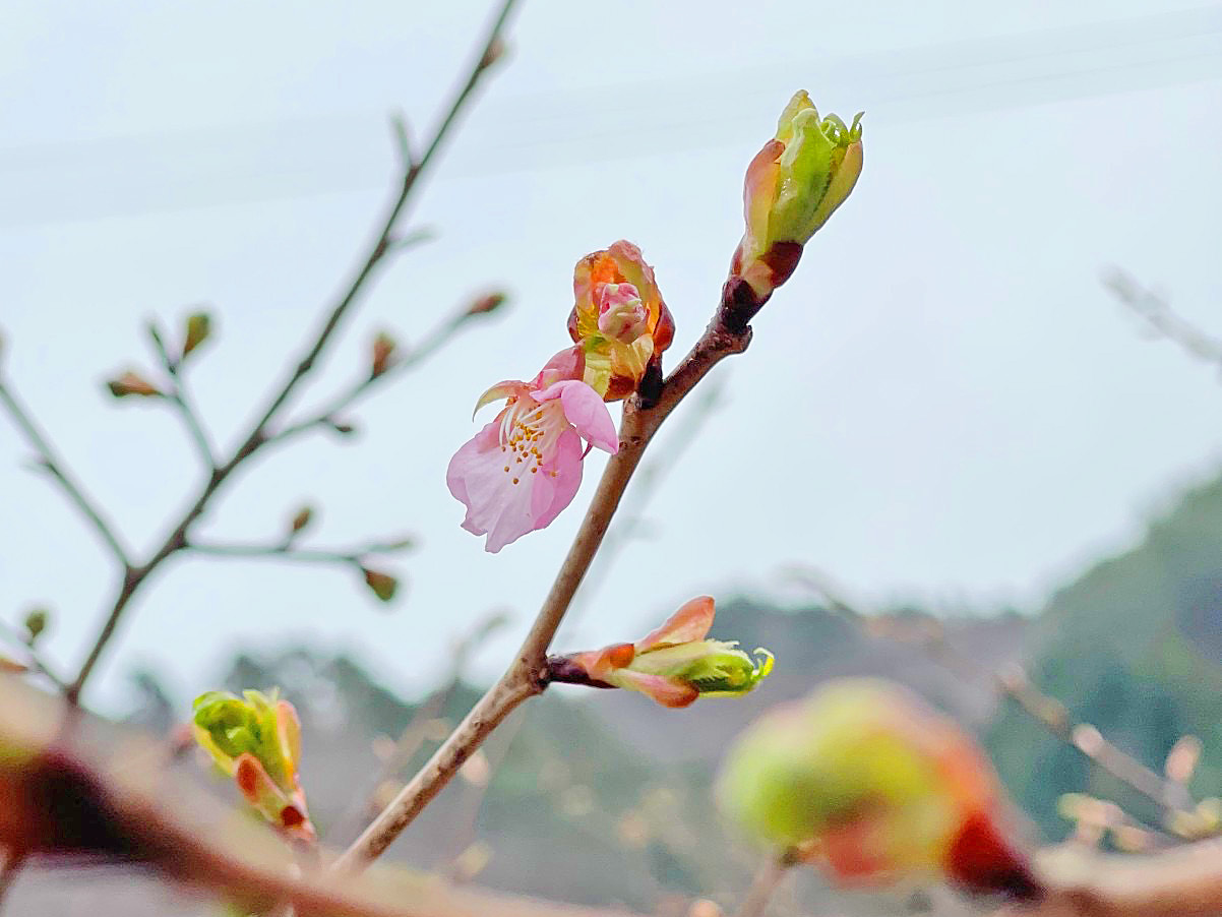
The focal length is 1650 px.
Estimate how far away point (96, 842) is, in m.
0.058
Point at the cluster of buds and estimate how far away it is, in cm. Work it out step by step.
Location: (874, 792)
Opposite edges: (737, 741), (1030, 864)
Size in the image = √((1030 − 737)² + (864 − 741)²) = 318 px
Actual size ≈ 1.4 cm
Distance = focal length × actual size ÷ size in the image = 1650 × 1.4 ÷ 318 = 7.3 cm
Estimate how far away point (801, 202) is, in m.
0.107
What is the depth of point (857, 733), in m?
0.074
